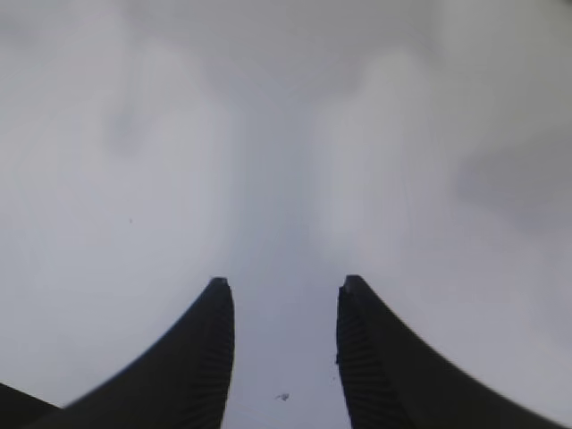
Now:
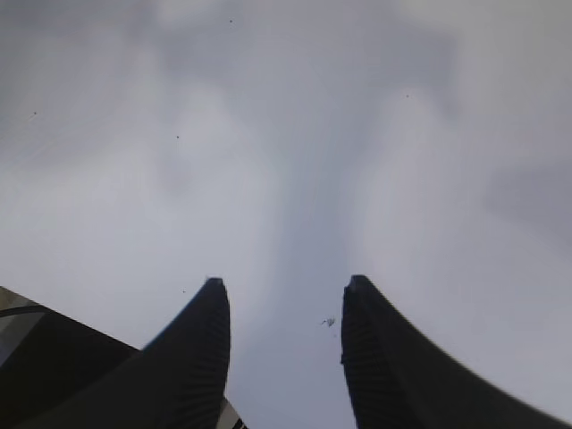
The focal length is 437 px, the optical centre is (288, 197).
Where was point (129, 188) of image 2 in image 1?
[75, 263]
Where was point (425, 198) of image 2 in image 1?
[379, 281]
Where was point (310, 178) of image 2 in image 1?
[266, 258]
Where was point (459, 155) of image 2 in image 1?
[413, 242]
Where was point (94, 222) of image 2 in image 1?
[38, 297]
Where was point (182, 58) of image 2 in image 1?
[132, 135]
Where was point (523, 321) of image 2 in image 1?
hidden
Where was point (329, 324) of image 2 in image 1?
[283, 397]
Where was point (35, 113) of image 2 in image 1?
out of view
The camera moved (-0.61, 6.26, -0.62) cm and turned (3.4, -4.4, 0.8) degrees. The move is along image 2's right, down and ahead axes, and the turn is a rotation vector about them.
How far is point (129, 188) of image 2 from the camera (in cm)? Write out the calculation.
In image 1: (75, 263)
Lens distortion: small
Without the rotation = (75, 263) rotated by (-3.4, 4.4, -0.8) degrees = (114, 290)
Disparity in y = 290 − 188 = 102 px
Pixels from centre = 290 − 197 = 93 px
Depth = (focal length × move down − pixels from centre × move ahead) ÷ disparity = (437 × 6.26 − 93 × (-0.62)) ÷ 102 = (2735.62 − (-57.66)) ÷ 102 = 2793.28 ÷ 102 = 27.4 cm
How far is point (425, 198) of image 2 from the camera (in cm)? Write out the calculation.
In image 1: (379, 281)
Lens distortion: small
Without the rotation = (379, 281) rotated by (-3.4, 4.4, -0.8) degrees = (418, 309)
Disparity in y = 309 − 198 = 111 px
Pixels from centre = 309 − 197 = 112 px
Depth = (focal length × move down − pixels from centre × move ahead) ÷ disparity = (437 × 6.26 − 112 × (-0.62)) ÷ 111 = (2735.62 − (-69.44)) ÷ 111 = 2805.06 ÷ 111 = 25.3 cm
